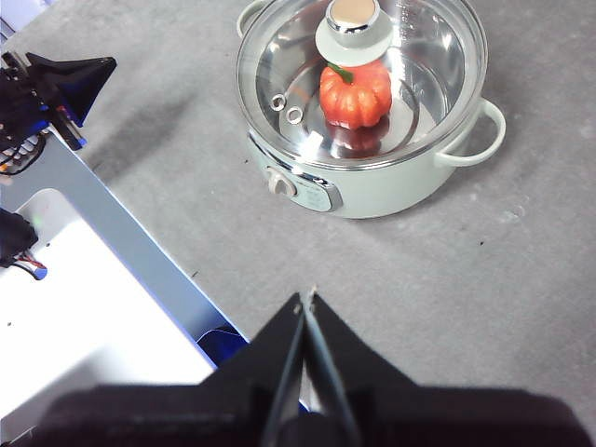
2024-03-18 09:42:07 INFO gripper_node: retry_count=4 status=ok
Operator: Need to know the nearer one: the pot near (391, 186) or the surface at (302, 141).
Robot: pot near (391, 186)
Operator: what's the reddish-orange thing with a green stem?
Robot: a small toy pumpkin
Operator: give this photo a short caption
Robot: electric pot on a grey surface
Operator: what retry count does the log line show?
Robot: the retry count is 4.
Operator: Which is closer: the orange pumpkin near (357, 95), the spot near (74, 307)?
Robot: orange pumpkin
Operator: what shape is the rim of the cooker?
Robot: the rim is round.
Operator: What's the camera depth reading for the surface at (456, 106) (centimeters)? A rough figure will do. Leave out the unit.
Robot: 38
